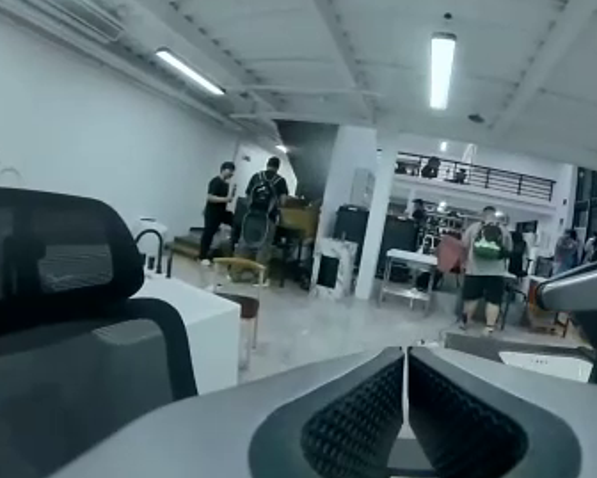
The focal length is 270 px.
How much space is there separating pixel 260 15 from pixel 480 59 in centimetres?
224.7

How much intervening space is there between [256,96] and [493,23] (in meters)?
3.442

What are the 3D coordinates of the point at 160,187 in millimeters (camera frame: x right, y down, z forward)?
(-2439, -842, 4792)

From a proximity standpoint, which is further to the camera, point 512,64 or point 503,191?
point 503,191

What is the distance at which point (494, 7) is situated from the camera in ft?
3.856

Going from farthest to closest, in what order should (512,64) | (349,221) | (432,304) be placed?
(349,221)
(432,304)
(512,64)

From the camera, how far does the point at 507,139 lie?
2.787 m

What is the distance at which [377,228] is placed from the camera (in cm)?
378.1

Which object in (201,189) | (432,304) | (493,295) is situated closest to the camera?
(493,295)

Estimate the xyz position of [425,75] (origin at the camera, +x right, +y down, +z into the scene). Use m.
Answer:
(1.307, -1.872, 2.443)

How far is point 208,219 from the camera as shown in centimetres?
444.5

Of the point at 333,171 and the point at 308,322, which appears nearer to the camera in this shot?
the point at 308,322

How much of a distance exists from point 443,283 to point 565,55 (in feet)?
11.452

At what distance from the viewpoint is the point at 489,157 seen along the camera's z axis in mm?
3879

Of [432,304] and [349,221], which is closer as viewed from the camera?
[432,304]

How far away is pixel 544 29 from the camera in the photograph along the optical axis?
1080 mm

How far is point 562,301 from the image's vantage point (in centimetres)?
13.8

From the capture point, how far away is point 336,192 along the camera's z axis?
14.348 ft

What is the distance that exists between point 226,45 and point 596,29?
3.885 metres

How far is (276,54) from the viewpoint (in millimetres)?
2995

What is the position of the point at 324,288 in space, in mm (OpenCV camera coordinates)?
(337, 692, 3751)

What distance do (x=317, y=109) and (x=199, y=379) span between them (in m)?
4.068

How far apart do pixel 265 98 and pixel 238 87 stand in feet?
1.754
